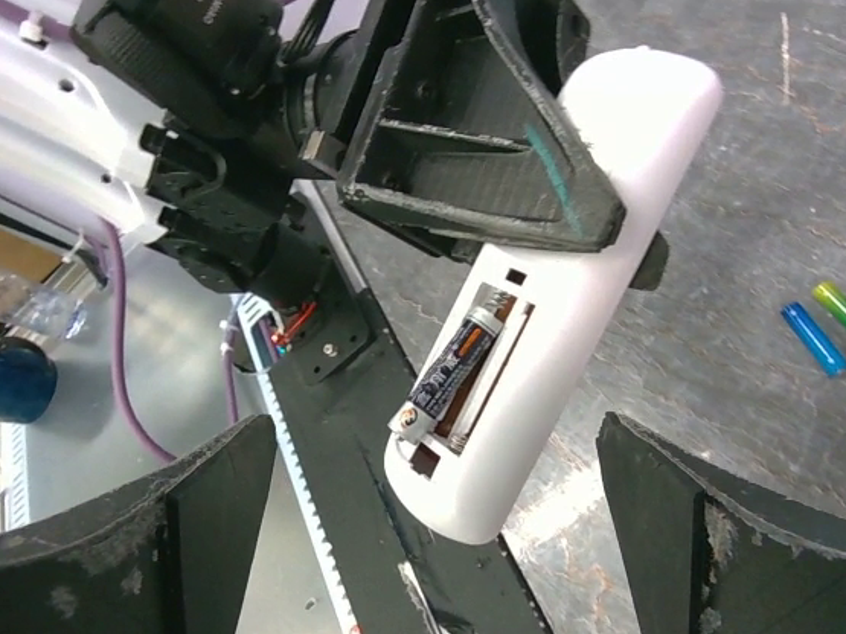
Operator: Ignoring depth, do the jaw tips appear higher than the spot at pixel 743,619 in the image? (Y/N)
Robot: Y
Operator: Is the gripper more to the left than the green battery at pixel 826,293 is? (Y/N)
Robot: Y
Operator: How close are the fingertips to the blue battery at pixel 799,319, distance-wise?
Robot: 0.246 metres
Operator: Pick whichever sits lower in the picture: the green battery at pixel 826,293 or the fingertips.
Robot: the fingertips
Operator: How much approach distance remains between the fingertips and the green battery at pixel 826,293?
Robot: 0.133 metres
